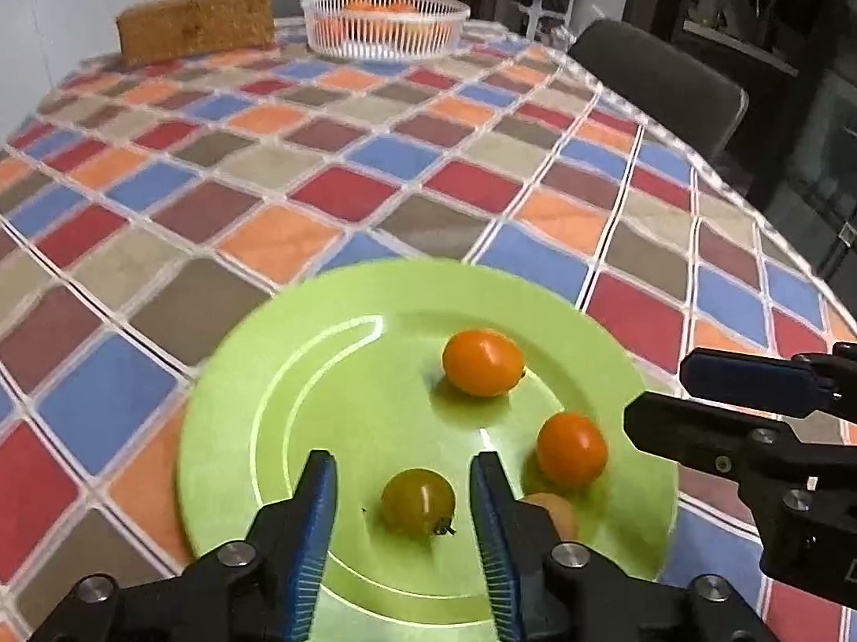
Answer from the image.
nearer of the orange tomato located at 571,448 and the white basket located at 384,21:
orange tomato
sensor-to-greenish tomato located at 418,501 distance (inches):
6.7
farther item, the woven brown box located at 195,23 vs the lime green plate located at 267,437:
woven brown box
